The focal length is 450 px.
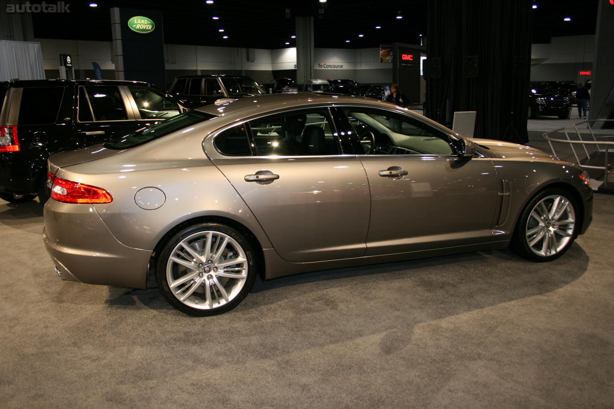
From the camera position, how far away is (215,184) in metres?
3.05

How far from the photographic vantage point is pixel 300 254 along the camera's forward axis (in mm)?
3367

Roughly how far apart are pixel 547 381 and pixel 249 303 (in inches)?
80.0

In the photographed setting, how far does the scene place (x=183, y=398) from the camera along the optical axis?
7.83ft

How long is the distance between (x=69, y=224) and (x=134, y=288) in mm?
607

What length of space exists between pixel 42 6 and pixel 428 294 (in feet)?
69.9

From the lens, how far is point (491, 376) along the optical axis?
252cm

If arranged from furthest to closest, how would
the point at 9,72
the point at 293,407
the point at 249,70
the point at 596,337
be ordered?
the point at 249,70
the point at 9,72
the point at 596,337
the point at 293,407

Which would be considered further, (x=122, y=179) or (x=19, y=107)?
(x=19, y=107)

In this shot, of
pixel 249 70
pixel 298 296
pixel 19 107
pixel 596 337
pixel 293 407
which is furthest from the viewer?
pixel 249 70

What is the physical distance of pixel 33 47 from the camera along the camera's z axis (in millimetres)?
15328

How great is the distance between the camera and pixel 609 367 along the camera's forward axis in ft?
8.52

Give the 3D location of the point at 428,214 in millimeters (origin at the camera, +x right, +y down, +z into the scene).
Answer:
(972, 80, 3604)

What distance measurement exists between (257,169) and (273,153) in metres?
0.21

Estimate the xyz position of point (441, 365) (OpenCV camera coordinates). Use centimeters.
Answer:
(79, 94, 264)

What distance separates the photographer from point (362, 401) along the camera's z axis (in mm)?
2338

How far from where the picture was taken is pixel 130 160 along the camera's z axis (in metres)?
3.04

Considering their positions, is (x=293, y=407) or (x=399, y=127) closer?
(x=293, y=407)

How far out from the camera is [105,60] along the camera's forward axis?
34.5 metres

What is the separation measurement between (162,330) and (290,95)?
207 cm

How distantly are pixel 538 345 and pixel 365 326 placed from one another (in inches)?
42.6

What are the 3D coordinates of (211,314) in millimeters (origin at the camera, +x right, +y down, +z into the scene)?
(-683, 786, 3242)

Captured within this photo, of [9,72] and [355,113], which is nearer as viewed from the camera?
[355,113]
